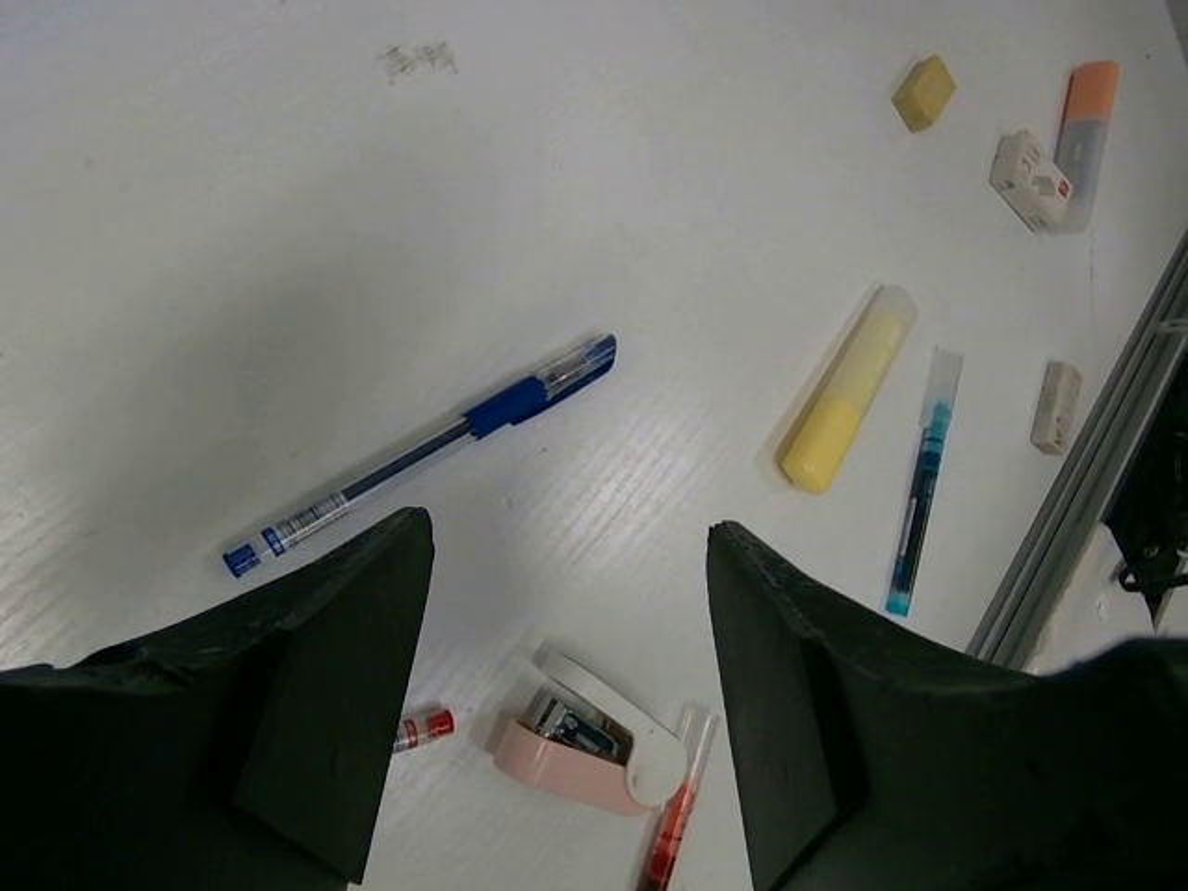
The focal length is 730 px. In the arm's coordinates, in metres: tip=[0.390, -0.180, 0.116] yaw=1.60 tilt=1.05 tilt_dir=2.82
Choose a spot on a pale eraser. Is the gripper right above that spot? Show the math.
Pale eraser: pixel (1057, 407)
Spot straight below the gripper: (414, 520)
Error right in the image ≈ 0.384 m
Error up in the image ≈ 0.064 m
Image right, in the arm's axes = (cos(yaw), sin(yaw)) = (cos(1.60), sin(1.60)) = (-0.029, 1.000)
Image up, in the arm's axes = (-sin(yaw), cos(yaw)) = (-1.000, -0.029)
Move = error right × image right + error up × image up = 0.384 × (-0.029, 1.000) + 0.064 × (-1.000, -0.029) = (-0.075, 0.382) m
Goal = tip + move = (0.390, -0.180) + (-0.075, 0.382) = (0.315, 0.202) m
Length of the move = √((-0.075)² + 0.382²) = 0.389 m
Lined up (within 0.02 m)? 0.389 ≥ 0.02, so no
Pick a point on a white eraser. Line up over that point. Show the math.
White eraser: pixel (1025, 180)
Spot straight below the gripper: (414, 520)
Error right in the image ≈ 0.340 m
Error up in the image ≈ 0.188 m
Image right, in the arm's axes = (cos(yaw), sin(yaw)) = (cos(1.60), sin(1.60)) = (-0.029, 1.000)
Image up, in the arm's axes = (-sin(yaw), cos(yaw)) = (-1.000, -0.029)
Move = error right × image right + error up × image up = 0.340 × (-0.029, 1.000) + 0.188 × (-1.000, -0.029) = (-0.198, 0.335) m
Goal = tip + move = (0.390, -0.180) + (-0.198, 0.335) = (0.192, 0.155) m
Length of the move = √((-0.198)² + 0.335²) = 0.389 m
Lined up to begin with (within 0.02 m)? 0.389 ≥ 0.02, so no
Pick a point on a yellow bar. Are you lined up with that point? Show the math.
Yellow bar: pixel (845, 390)
Spot straight below the gripper: (414, 520)
Error right in the image ≈ 0.192 m
Error up in the image ≈ 0.056 m
Image right, in the arm's axes = (cos(yaw), sin(yaw)) = (cos(1.60), sin(1.60)) = (-0.029, 1.000)
Image up, in the arm's axes = (-sin(yaw), cos(yaw)) = (-1.000, -0.029)
Move = error right × image right + error up × image up = 0.192 × (-0.029, 1.000) + 0.056 × (-1.000, -0.029) = (-0.062, 0.190) m
Goal = tip + move = (0.390, -0.180) + (-0.062, 0.190) = (0.328, 0.010) m
Length of the move = √((-0.062)² + 0.190²) = 0.200 m
Lined up (within 0.02 m)? 0.200 ≥ 0.02, so no
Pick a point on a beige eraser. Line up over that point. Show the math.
Beige eraser: pixel (923, 90)
Spot straight below the gripper: (414, 520)
Error right in the image ≈ 0.249 m
Error up in the image ≈ 0.214 m
Image right, in the arm's axes = (cos(yaw), sin(yaw)) = (cos(1.60), sin(1.60)) = (-0.029, 1.000)
Image up, in the arm's axes = (-sin(yaw), cos(yaw)) = (-1.000, -0.029)
Move = error right × image right + error up × image up = 0.249 × (-0.029, 1.000) + 0.214 × (-1.000, -0.029) = (-0.221, 0.243) m
Goal = tip + move = (0.390, -0.180) + (-0.221, 0.243) = (0.169, 0.063) m
Length of the move = √((-0.221)² + 0.243²) = 0.328 m
Lined up to begin with (within 0.02 m)? 0.328 ≥ 0.02, so no
